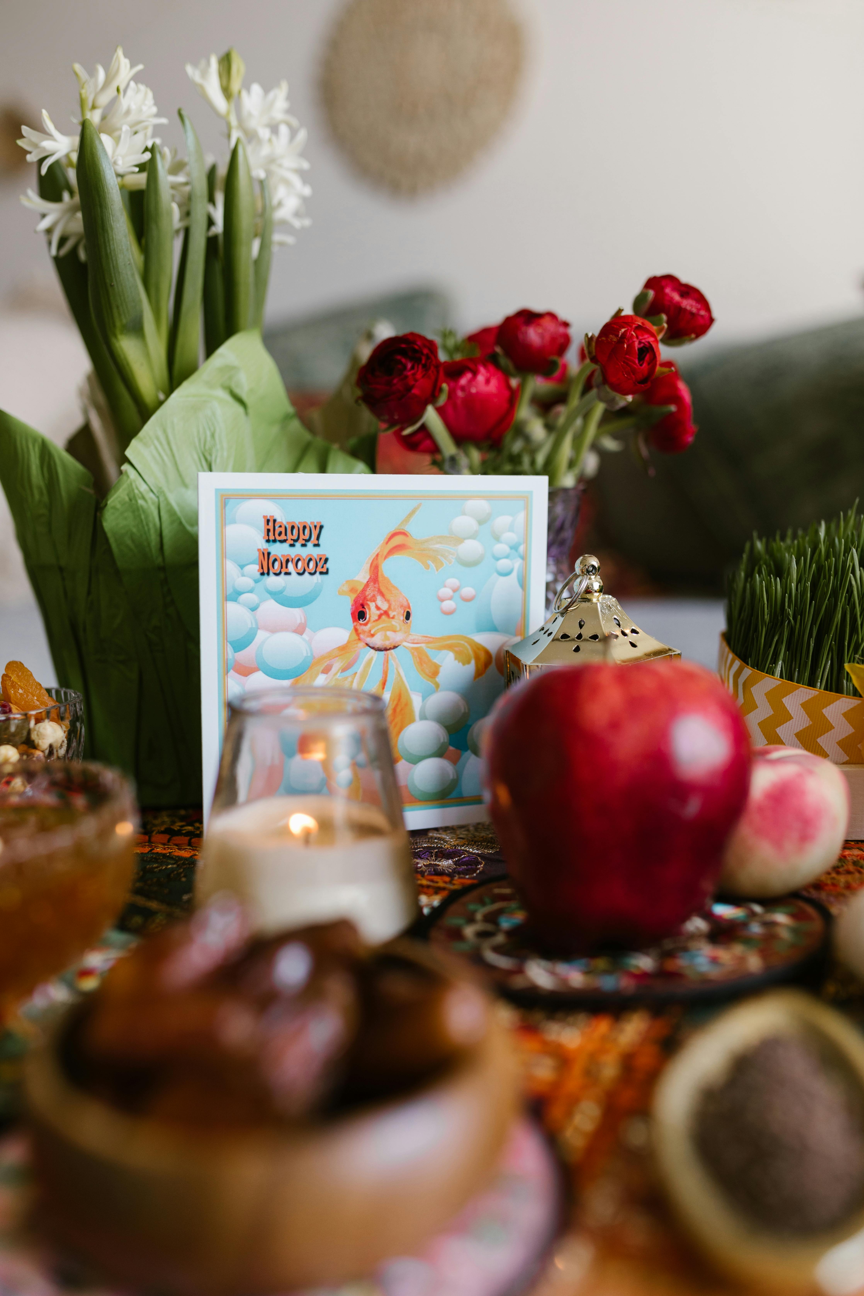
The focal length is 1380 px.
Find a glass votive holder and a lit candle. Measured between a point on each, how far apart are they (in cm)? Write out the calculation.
Glass votive holder: pixel (310, 815), depth ≈ 44.4 cm
Lit candle: pixel (312, 863), depth ≈ 42.4 cm
Offset across the image ≈ 1.3 cm
Depth offset = 44.4 − 42.4 = 2.0 cm
Straight-line distance = √(offset across the image² + depth offset²) = √(1.3² + 2.0²) = 2.4 cm
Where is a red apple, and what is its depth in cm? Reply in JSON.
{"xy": [615, 799], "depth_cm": 41.8}
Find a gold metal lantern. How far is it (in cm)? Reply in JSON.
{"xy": [583, 630], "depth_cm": 56.4}
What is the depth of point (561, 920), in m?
0.433
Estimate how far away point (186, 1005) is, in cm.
31.3
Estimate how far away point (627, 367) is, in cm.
61.2
